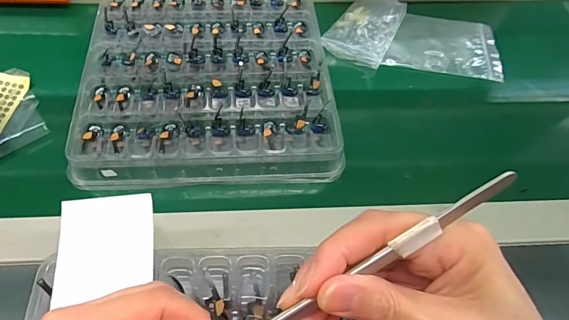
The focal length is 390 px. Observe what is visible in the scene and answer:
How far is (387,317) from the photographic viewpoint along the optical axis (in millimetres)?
169

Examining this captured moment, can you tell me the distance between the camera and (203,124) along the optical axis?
37.4 centimetres

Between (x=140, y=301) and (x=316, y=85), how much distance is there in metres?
0.294

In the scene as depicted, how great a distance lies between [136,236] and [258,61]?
0.247 metres

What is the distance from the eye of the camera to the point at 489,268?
0.173 m

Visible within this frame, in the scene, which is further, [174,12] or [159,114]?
[174,12]

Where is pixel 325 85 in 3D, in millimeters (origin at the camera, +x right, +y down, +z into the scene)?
(40, -78, 409)

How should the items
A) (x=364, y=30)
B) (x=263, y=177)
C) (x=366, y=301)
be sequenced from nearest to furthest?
(x=366, y=301) → (x=263, y=177) → (x=364, y=30)

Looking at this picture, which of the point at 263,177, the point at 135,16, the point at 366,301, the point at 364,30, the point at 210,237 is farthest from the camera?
the point at 364,30

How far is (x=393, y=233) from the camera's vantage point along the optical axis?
0.563 feet

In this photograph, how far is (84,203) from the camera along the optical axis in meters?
0.252

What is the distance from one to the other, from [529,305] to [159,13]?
43.9 cm

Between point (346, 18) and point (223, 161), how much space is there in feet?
0.899

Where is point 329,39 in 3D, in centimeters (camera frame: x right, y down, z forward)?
(5.3, -14.8, 48.4)

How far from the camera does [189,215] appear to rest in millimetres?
343

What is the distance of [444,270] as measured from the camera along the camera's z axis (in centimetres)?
17.8

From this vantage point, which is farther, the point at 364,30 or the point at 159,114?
the point at 364,30

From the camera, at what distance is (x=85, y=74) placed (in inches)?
14.93

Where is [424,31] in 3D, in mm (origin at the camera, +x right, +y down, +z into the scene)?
(186, -174, 548)

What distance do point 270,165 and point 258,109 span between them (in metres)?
0.062

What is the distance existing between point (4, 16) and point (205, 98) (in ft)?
1.168

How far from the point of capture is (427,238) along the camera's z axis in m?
0.173
